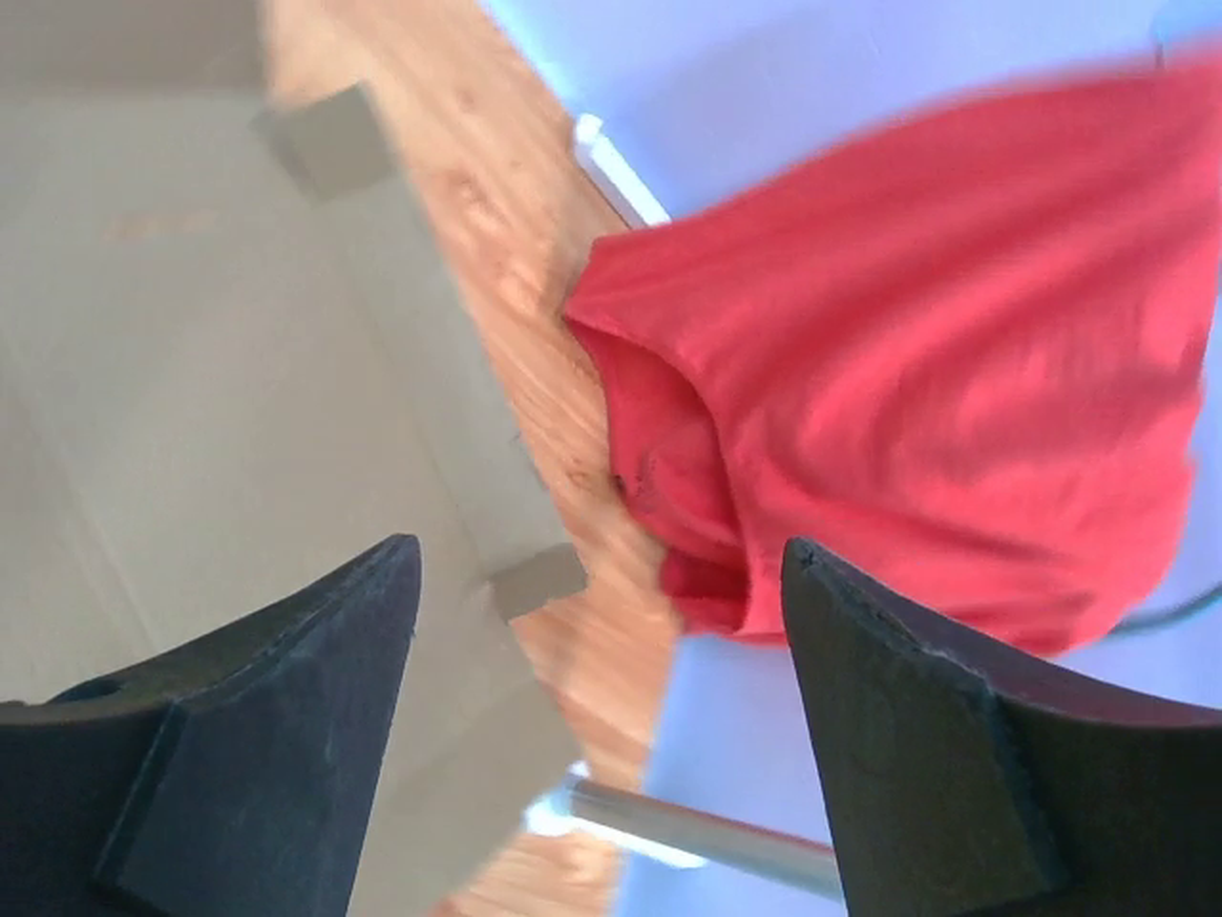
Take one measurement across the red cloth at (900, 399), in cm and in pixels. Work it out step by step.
True size ≈ 39.2 cm
Opposite edges: (612, 461), (1207, 333)
Apparent size = sqrt((1207 - 612)^2 + (461 - 333)^2) = 609 px
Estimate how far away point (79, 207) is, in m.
0.358
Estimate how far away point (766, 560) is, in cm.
53.0
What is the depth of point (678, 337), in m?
0.526
